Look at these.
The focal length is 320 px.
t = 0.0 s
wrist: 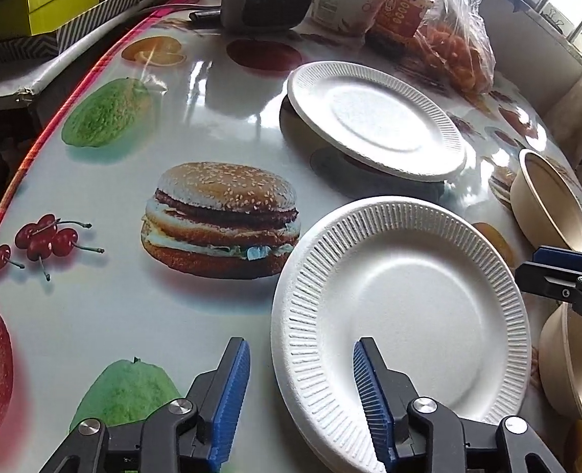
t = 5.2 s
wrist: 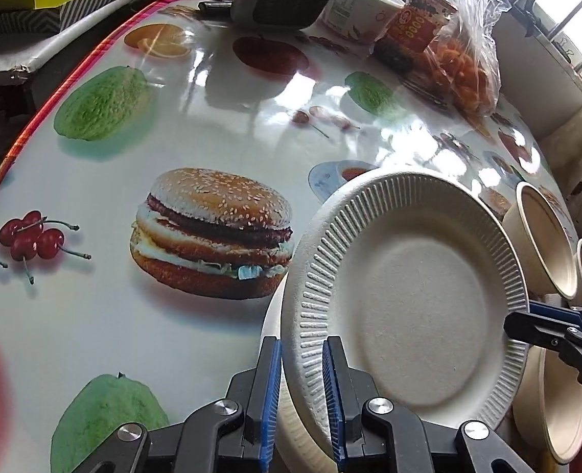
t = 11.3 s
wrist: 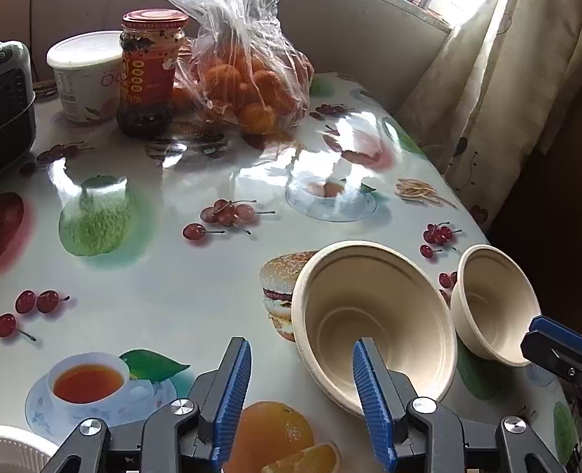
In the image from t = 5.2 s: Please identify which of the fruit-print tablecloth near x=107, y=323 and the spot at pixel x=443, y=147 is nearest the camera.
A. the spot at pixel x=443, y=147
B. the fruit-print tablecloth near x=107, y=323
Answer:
B.
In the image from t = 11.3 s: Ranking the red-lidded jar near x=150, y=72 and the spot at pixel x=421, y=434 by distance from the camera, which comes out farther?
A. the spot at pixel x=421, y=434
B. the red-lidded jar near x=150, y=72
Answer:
B.
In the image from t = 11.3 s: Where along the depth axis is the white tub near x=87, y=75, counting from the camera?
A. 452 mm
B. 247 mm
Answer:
B.
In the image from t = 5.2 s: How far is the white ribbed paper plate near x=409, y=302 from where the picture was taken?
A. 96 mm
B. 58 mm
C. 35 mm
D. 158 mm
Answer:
D.
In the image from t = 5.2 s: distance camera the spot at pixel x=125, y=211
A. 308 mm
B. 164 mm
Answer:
B.
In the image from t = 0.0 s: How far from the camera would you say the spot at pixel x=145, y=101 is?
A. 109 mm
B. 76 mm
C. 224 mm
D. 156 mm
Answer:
C.
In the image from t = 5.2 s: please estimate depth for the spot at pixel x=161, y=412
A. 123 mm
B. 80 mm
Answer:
A.
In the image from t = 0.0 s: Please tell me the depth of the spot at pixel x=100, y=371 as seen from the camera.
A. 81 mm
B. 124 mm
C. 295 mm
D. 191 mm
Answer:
B.
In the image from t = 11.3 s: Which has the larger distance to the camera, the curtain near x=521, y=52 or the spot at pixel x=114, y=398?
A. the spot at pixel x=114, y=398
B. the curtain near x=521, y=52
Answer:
B.
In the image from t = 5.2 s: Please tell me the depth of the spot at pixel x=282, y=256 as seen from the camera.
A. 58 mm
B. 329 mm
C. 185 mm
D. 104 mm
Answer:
C.
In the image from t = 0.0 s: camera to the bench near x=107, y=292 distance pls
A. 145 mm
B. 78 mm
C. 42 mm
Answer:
A.
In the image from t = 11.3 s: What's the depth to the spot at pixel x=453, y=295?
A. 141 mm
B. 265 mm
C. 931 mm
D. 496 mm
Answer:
B.
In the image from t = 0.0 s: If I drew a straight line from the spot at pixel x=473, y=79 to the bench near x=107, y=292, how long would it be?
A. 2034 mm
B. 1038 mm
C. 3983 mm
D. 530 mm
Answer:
D.
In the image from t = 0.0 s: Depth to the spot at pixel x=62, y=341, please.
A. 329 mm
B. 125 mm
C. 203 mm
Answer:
B.
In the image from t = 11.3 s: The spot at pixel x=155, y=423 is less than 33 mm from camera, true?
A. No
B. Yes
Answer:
A.
